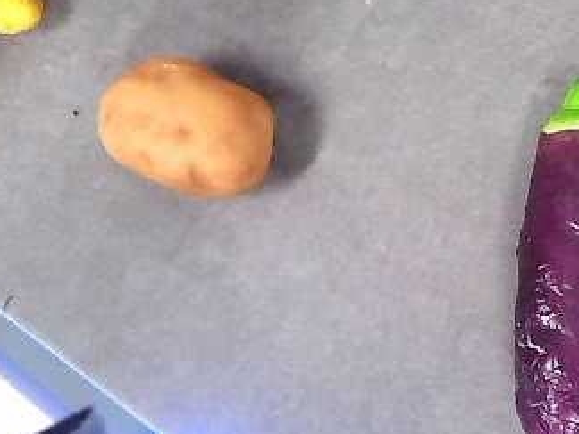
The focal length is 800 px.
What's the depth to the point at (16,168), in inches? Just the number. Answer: 19.0
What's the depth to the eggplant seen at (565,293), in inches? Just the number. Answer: 12.9
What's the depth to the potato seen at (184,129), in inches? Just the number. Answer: 15.0
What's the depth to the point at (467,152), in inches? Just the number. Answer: 15.2
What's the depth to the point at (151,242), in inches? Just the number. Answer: 17.5
